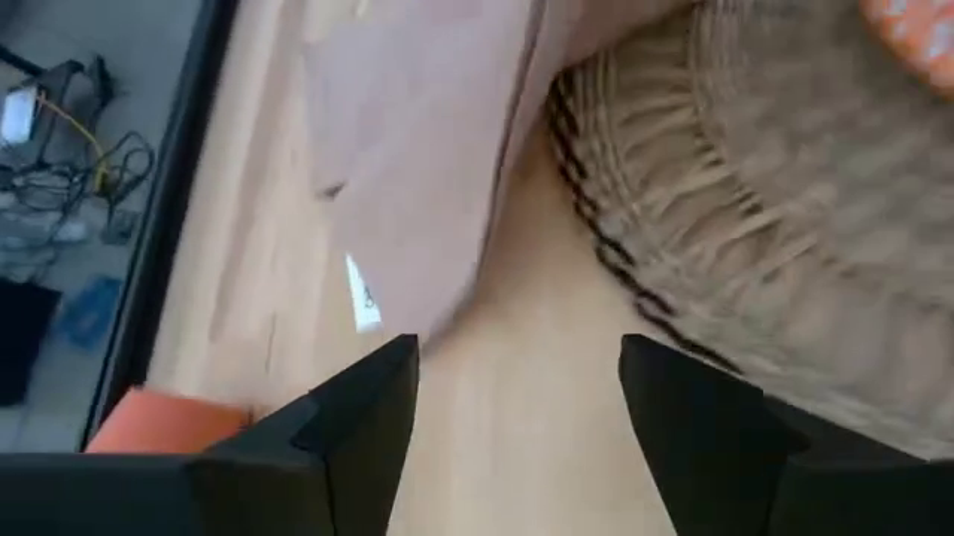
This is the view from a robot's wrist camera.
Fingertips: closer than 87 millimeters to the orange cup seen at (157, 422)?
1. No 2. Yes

1

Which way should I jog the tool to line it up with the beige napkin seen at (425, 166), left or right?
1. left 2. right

1

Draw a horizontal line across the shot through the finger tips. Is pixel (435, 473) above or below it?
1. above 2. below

2

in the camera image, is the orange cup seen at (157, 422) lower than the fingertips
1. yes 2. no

1

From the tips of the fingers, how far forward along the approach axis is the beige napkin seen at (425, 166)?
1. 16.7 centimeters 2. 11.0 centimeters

1

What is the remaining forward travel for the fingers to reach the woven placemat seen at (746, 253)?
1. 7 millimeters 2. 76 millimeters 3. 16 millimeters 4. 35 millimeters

2

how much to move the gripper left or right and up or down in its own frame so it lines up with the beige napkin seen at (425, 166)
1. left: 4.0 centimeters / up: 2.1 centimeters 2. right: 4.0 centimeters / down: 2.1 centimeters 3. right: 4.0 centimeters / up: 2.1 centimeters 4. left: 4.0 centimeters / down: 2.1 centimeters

1

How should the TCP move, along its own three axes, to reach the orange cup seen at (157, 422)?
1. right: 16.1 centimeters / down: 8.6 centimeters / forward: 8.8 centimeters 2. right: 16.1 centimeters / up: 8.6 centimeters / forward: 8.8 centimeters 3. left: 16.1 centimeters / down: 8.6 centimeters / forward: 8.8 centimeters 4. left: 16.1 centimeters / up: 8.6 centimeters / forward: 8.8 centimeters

3

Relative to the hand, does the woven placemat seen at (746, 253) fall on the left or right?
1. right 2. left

1

